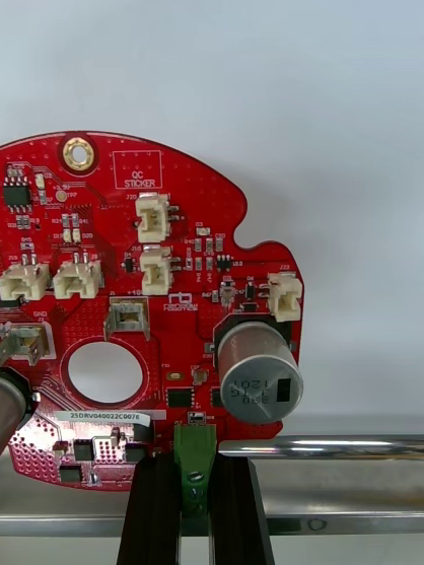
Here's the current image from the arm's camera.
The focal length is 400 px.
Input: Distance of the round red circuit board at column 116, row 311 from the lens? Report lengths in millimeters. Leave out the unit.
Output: 100
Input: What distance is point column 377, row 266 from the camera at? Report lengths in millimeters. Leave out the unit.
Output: 140
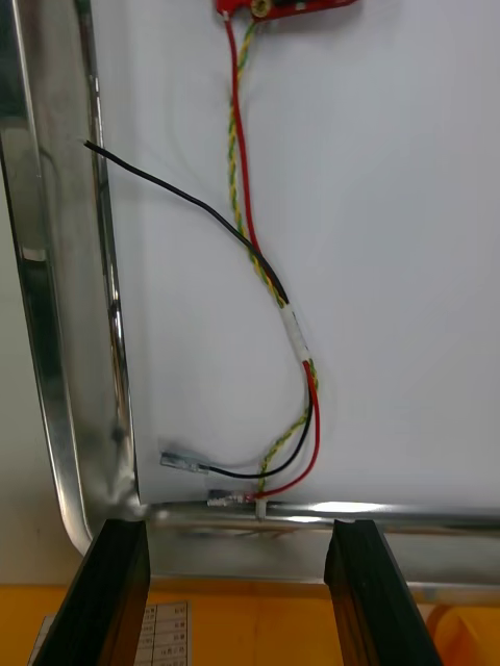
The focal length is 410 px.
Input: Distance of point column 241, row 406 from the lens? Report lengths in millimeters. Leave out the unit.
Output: 178
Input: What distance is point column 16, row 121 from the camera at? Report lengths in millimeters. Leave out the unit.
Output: 118
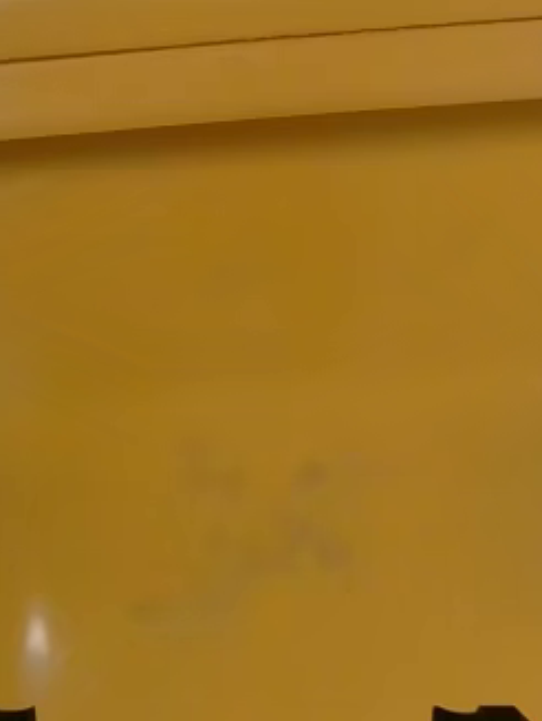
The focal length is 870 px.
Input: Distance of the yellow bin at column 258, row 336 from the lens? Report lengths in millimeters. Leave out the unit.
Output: 257
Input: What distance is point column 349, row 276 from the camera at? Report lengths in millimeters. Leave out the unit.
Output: 251
